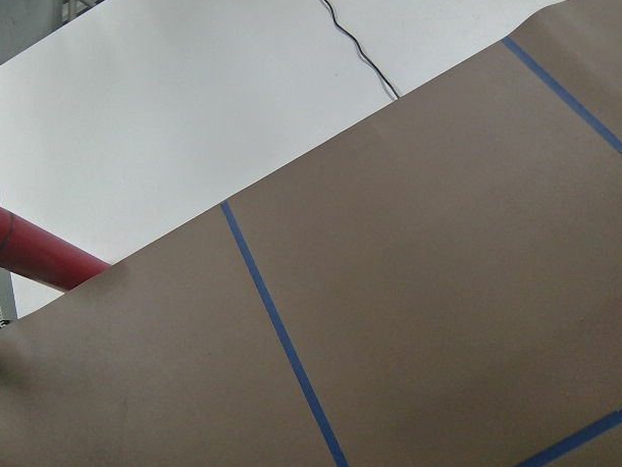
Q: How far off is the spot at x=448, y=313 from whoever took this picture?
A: 46.9 centimetres
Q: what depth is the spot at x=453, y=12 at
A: 75.4 centimetres
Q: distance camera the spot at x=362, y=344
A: 47.9 centimetres
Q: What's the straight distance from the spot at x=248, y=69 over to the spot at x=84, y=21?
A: 45.6 centimetres
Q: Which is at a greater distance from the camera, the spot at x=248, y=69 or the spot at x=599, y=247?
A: The spot at x=248, y=69
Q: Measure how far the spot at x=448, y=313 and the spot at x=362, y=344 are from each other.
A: 9.0 centimetres
